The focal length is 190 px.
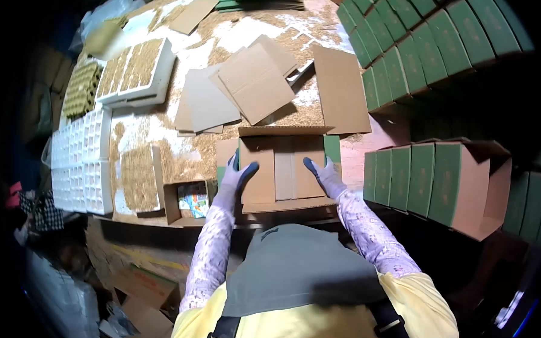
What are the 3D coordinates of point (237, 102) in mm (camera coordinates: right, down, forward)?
(-119, -233, 613)

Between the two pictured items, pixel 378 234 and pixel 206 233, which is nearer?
pixel 378 234

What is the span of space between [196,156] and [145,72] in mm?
385

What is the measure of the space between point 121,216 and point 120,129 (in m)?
0.380

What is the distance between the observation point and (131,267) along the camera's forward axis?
4.117 feet

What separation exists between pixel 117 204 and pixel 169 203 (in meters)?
0.362

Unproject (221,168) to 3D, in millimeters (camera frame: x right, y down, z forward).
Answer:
(-158, -1, 589)

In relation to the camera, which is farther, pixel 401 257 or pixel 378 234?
pixel 378 234

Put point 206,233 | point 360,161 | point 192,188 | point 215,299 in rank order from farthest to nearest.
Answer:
1. point 360,161
2. point 192,188
3. point 206,233
4. point 215,299

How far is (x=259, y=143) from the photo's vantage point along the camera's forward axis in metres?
0.508

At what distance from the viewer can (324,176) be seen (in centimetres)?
50.1

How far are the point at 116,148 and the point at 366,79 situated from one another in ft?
3.768

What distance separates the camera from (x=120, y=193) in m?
0.611

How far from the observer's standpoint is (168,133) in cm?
63.8

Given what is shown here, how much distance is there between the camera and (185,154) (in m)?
0.642

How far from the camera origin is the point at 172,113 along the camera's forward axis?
637mm

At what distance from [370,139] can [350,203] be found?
40.5 cm

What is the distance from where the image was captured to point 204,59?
645 mm

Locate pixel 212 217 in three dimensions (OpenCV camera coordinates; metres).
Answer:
(-0.141, 0.115, 0.423)

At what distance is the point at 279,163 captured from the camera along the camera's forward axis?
1.715 feet

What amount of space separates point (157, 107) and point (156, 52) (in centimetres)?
23.5

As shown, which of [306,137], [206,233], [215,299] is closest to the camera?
[215,299]

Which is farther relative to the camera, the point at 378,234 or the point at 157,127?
the point at 157,127
